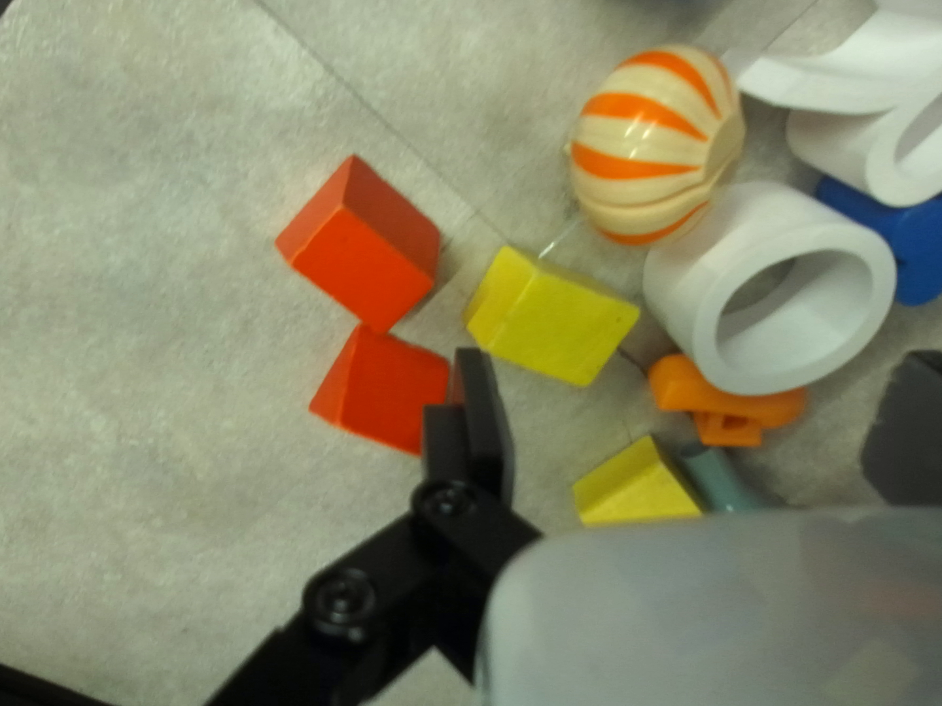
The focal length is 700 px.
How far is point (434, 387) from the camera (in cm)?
25.7
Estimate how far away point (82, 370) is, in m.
0.255
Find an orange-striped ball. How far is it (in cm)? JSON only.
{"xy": [656, 145], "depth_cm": 18.4}
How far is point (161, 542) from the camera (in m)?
0.303
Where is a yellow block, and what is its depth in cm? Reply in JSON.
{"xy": [553, 313], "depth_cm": 22.2}
